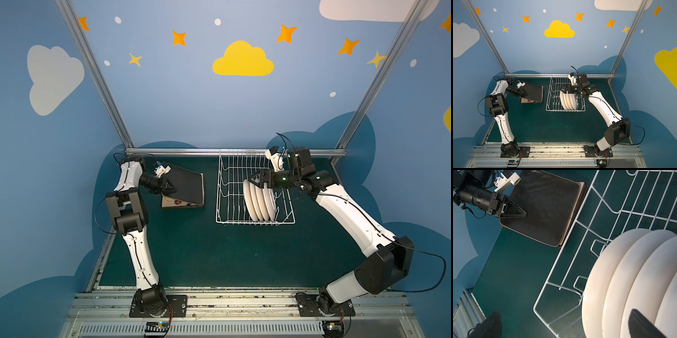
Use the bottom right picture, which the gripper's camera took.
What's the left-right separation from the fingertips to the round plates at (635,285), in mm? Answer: Looks like 84 mm right.
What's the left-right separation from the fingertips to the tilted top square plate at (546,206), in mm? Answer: Looks like 43 mm left.
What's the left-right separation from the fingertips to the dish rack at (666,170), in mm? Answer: Looks like 246 mm right.
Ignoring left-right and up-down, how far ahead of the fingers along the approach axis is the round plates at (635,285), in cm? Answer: Looks like 5.7 cm.
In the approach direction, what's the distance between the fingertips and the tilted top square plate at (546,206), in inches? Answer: 14.8 in from the fingertips.
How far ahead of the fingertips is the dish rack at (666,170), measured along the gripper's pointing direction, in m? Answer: 0.294 m more.
